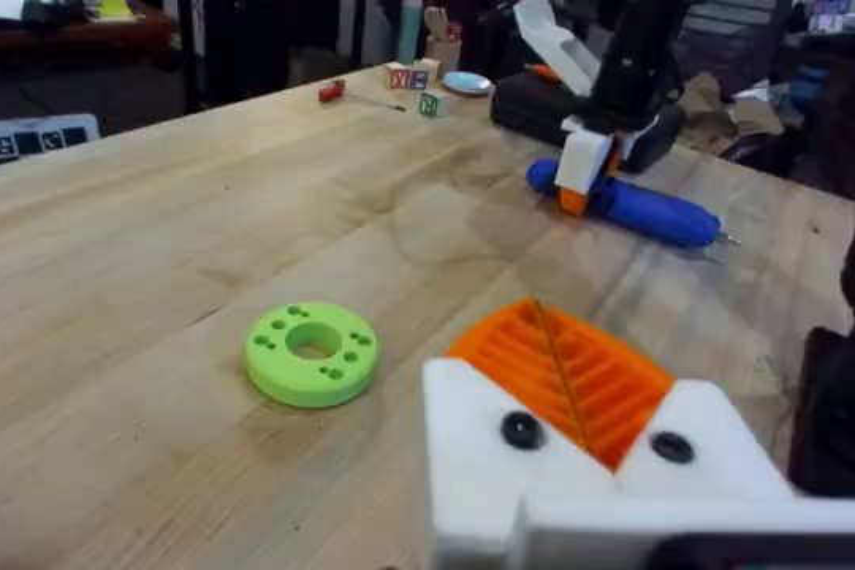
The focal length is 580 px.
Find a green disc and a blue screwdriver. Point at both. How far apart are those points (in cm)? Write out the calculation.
Green disc: at (312, 350), depth ≈ 40.4 cm
Blue screwdriver: at (668, 219), depth ≈ 58.7 cm
Offset in the image plane ≈ 35.6 cm
Depth offset = 58.7 - 40.4 = 18.3 cm
Straight-line distance = √(offset in the image plane² + depth offset²) = √(35.6² + 18.3²) = 40.0 cm
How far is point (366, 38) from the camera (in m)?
2.711
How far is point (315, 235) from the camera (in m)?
0.532
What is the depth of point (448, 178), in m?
0.669
